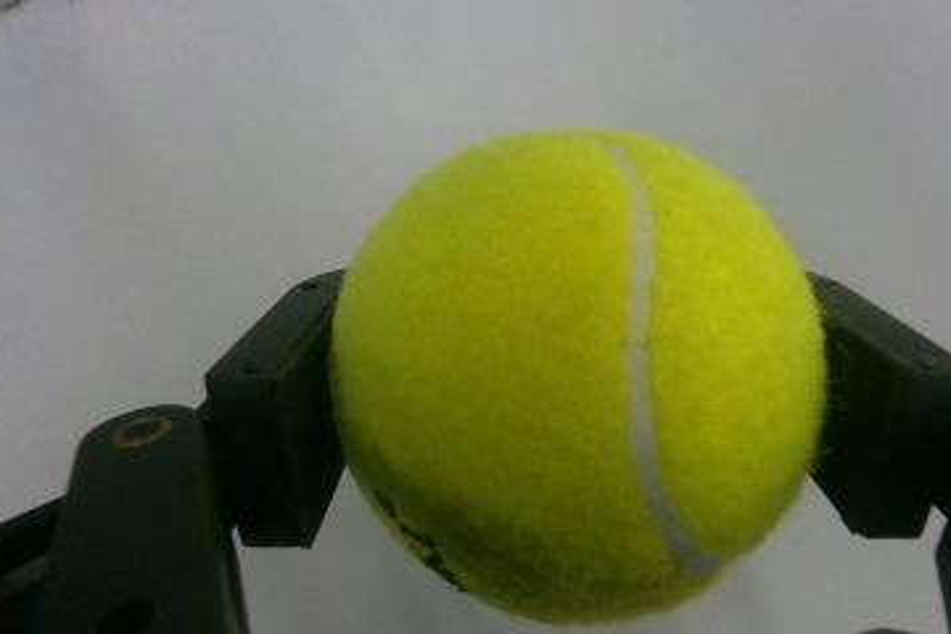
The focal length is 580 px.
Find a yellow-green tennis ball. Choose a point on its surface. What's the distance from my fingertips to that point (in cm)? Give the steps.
Where the fingertips would meet: pixel (564, 350), depth ≈ 11.2 cm
Yellow-green tennis ball: pixel (577, 360), depth ≈ 6.2 cm
Ahead = object depth - fingertip depth = 6.2 - 11.2 = -5.0 cm
Right of the fingertips ≈ -0.3 cm
Down from the fingertips ≈ -0.2 cm
Straight-line distance = sqrt(ahead^2 + right^2 + down^2) = sqrt((-5.0)^2 + (-0.3)^2 + (-0.2)^2) = 5.0 cm
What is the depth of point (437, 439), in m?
0.065
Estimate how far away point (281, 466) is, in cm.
7.4
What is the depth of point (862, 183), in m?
0.159
